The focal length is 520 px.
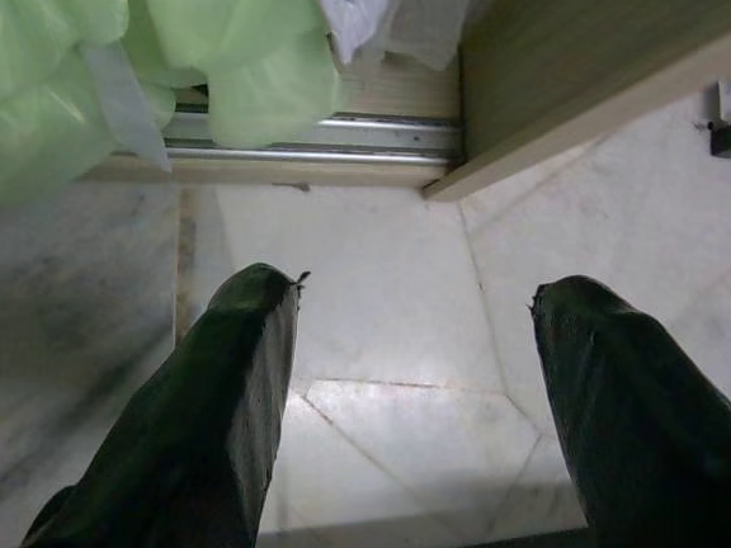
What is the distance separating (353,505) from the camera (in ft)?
2.10

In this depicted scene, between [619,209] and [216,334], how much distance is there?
828 millimetres

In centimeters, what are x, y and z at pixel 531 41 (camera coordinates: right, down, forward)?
(13.2, -18.5, 40.8)

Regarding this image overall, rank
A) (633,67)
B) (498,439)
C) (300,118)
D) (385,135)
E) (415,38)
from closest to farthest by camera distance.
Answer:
1. (633,67)
2. (300,118)
3. (415,38)
4. (385,135)
5. (498,439)

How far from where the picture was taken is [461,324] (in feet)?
2.34

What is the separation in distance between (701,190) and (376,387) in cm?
61.8

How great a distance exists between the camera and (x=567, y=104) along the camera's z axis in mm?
354

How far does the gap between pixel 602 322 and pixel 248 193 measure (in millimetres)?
619

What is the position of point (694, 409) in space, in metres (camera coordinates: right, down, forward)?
(0.038, 0.016, 0.060)

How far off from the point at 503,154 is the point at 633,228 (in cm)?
44.8

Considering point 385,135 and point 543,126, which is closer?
point 543,126

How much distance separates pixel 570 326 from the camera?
8.5cm

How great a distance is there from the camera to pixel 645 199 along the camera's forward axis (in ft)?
2.61

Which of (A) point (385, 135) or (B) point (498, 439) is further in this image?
(B) point (498, 439)

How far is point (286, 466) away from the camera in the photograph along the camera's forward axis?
0.63 meters

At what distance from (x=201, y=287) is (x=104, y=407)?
172mm

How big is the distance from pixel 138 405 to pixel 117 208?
0.63 m

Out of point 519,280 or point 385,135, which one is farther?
point 519,280

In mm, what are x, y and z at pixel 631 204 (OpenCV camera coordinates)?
(409, -106, 790)

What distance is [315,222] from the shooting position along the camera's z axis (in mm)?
674

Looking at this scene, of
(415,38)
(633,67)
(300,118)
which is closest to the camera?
(633,67)

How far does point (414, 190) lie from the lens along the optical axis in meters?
0.70

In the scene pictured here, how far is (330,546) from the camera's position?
0.64m
